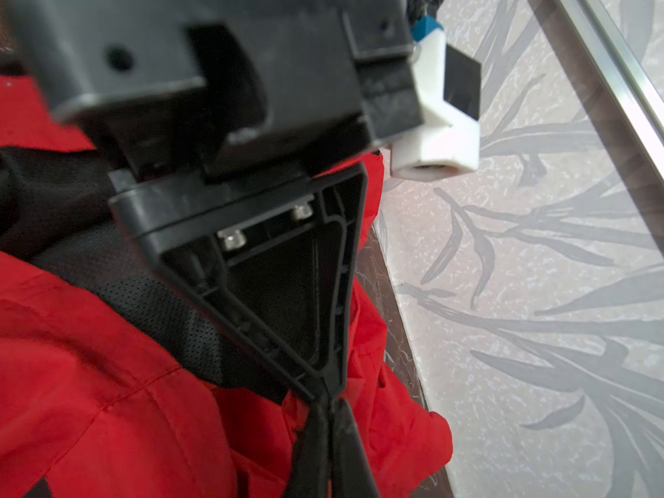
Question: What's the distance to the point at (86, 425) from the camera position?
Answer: Around 9.0 centimetres.

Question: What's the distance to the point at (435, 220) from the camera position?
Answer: Around 53.3 centimetres.

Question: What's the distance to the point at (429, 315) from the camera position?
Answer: Around 53.6 centimetres.

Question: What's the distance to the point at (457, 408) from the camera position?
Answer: Around 49.9 centimetres.

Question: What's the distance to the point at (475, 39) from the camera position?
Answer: Around 49.2 centimetres.

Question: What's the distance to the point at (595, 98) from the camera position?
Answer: Around 38.9 centimetres.

